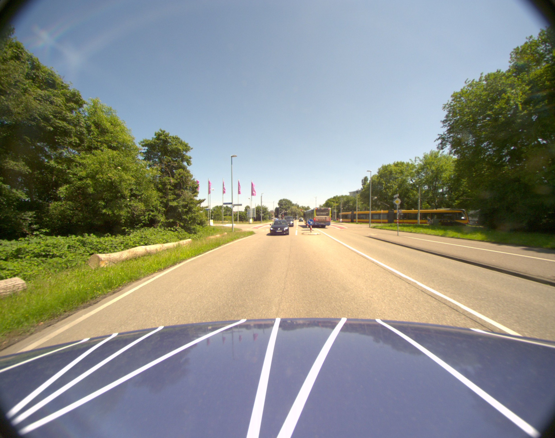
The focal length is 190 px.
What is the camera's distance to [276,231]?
17623 mm

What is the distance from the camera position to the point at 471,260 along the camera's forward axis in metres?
7.42

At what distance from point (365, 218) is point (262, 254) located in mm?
49051

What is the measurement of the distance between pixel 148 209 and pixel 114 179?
360 cm

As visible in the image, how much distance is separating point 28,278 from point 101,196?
5420 millimetres

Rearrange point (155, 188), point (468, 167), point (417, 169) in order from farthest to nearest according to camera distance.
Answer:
point (417, 169)
point (468, 167)
point (155, 188)

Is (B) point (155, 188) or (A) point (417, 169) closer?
(B) point (155, 188)

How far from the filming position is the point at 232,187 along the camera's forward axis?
20.7 m

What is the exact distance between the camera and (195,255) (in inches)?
333

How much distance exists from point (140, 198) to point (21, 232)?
4796 millimetres

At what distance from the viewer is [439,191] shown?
4760 cm

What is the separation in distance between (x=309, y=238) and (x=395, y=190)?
53.0m

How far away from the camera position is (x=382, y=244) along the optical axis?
12.6 metres

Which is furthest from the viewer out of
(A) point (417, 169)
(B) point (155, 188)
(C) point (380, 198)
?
(C) point (380, 198)

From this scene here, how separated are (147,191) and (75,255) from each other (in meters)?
6.03

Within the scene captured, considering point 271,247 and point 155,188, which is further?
point 155,188

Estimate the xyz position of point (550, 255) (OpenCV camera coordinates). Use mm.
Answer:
(10441, 1307, 7480)

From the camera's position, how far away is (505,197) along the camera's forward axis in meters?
18.3

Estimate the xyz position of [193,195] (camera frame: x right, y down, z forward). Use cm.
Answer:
(-774, -231, 1783)

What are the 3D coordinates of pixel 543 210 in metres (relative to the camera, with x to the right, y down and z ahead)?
(20.90, -0.83, 15.39)

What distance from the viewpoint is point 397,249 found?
10539 mm

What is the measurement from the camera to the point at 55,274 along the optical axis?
5.67 meters

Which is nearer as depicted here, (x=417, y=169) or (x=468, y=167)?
(x=468, y=167)
